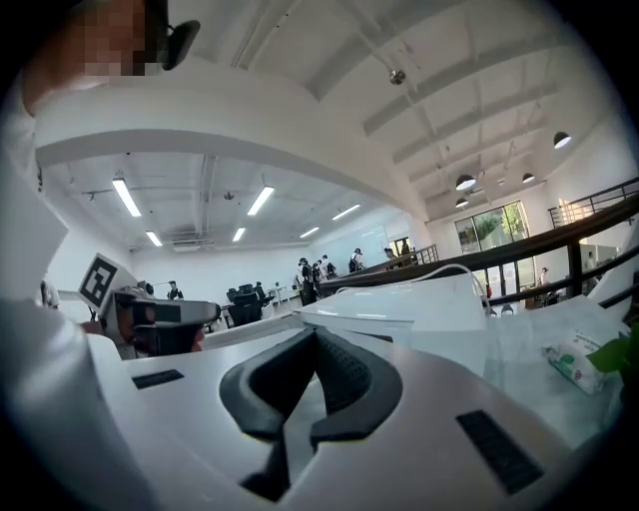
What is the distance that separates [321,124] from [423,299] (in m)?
2.331

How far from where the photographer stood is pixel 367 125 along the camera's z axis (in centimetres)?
254.3

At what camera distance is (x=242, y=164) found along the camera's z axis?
266.8cm

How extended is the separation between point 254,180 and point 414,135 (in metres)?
4.075

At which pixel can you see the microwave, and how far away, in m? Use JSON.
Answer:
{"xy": [399, 304], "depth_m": 0.277}

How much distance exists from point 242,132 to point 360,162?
72.09 inches

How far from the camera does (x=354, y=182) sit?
1.948 m

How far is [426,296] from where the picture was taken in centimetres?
26.6

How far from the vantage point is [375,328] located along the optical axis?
24.4cm

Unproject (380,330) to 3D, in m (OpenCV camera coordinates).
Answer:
(0.109, 0.142, 0.236)

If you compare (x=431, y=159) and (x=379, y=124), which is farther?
(x=431, y=159)

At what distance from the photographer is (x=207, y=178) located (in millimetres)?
2501

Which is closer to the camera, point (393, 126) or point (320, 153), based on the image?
point (320, 153)

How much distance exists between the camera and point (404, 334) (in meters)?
0.199

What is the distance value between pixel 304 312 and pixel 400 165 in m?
4.911

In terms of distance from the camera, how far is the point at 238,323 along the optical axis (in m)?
2.003

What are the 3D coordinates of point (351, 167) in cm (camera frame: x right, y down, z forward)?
(45.0, -114.2, 189.3)

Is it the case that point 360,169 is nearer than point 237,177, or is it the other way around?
point 360,169
